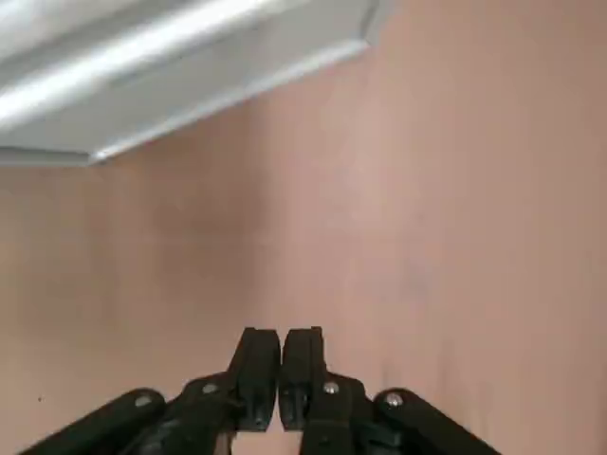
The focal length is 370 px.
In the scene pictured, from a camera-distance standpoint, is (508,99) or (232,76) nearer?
(232,76)

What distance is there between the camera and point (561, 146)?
0.41 m

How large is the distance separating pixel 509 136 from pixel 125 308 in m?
0.49

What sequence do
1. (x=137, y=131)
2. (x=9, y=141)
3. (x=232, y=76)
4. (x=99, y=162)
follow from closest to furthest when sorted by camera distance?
1. (x=9, y=141)
2. (x=232, y=76)
3. (x=137, y=131)
4. (x=99, y=162)

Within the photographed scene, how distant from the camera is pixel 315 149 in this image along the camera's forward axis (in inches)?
16.21

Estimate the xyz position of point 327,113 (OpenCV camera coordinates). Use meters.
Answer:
(0.023, -0.131, 0.405)

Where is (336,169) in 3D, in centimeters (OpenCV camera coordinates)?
(3.4, -7.0, 41.6)

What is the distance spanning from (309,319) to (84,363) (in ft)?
0.94

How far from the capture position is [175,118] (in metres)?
0.39

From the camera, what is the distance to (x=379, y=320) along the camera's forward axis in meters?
0.45

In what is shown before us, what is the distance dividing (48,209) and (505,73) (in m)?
0.54

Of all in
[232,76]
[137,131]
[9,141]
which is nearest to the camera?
[9,141]

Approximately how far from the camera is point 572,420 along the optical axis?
1.546ft

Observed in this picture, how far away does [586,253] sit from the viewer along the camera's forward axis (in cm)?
43.3

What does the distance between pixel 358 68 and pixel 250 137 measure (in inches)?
5.48

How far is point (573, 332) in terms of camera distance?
451mm

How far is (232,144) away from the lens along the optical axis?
0.41 m

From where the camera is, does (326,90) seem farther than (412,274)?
No

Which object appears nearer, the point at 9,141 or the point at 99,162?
the point at 9,141

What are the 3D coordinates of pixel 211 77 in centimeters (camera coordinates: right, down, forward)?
(-8.2, -13.2, 31.3)

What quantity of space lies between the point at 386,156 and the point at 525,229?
7.38 inches

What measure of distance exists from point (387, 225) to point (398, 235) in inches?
0.73

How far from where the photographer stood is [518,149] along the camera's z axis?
0.41 metres
